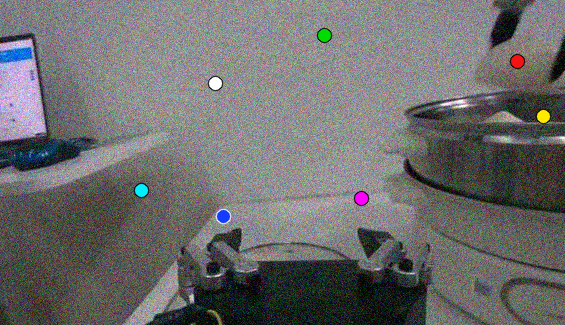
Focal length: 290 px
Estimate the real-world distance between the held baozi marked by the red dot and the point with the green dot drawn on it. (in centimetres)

40.6

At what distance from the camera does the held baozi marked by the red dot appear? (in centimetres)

28.0

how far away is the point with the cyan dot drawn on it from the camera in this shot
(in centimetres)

77.4

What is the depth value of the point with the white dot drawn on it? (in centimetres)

67.4

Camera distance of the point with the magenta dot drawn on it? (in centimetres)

67.3

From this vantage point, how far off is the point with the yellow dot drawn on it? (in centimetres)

41.8

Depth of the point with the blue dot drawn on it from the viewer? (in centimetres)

68.0

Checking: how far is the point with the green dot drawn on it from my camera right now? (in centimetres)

61.7

